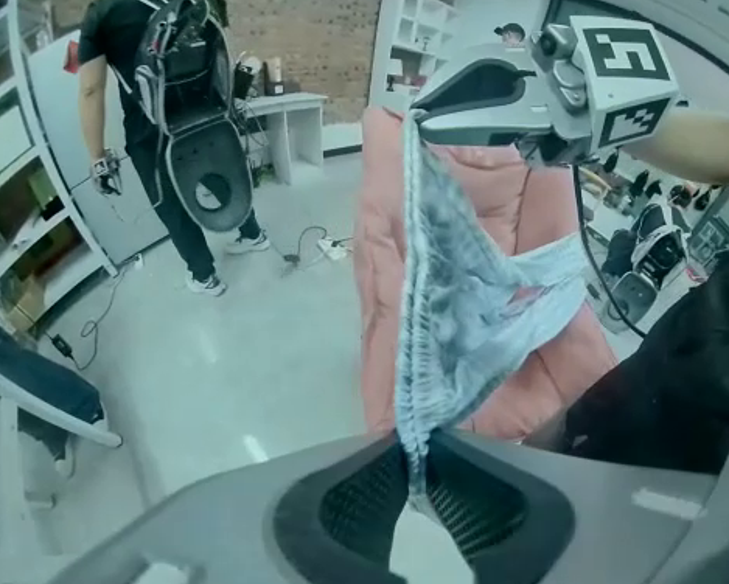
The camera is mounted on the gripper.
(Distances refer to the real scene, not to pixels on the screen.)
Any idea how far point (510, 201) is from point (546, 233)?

14.7 centimeters

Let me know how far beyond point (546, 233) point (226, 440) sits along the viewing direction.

24.6 centimeters

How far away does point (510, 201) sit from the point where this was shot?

59.5 centimeters

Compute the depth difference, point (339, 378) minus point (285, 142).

-86.6 centimeters

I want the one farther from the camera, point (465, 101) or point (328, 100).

Point (328, 100)

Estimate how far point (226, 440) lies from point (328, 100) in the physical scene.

289.8 centimeters

